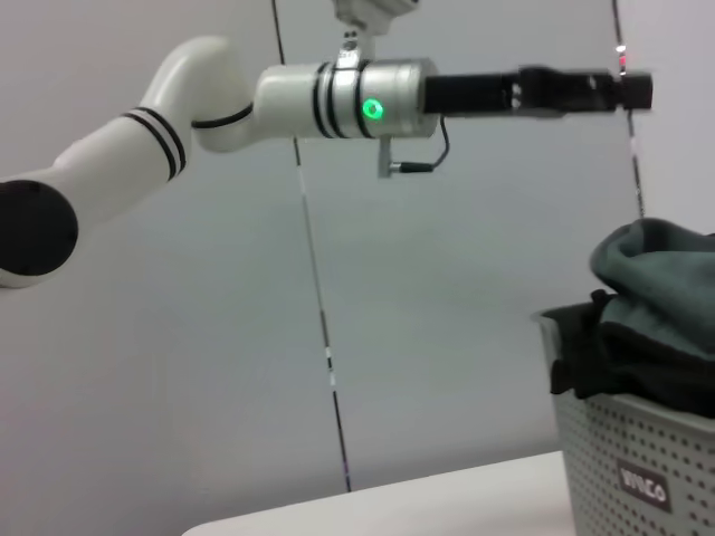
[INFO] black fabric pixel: x=582, y=345
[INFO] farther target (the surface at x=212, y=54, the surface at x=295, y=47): The surface at x=295, y=47.
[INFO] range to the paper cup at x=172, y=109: Paper cup not visible.
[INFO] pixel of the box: x=638, y=462
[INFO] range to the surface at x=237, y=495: 77 centimeters.
